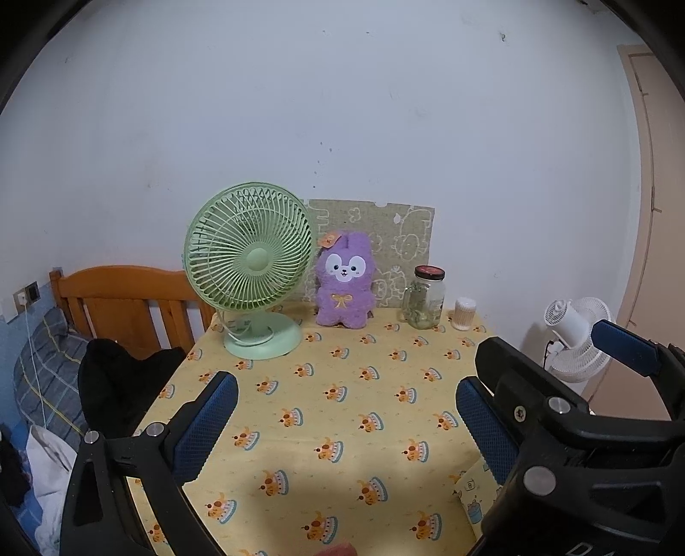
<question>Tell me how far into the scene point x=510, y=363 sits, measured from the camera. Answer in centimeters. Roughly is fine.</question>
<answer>About 8 centimeters.</answer>
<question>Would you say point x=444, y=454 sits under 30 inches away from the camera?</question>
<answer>Yes.</answer>
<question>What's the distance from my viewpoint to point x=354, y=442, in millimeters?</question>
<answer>About 320 millimeters.</answer>
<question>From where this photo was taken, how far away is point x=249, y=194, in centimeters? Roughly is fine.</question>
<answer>About 34 centimeters.</answer>
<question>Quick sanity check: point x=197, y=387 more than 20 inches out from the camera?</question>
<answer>No.</answer>
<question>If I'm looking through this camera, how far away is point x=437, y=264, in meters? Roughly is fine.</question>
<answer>About 0.67 meters.</answer>
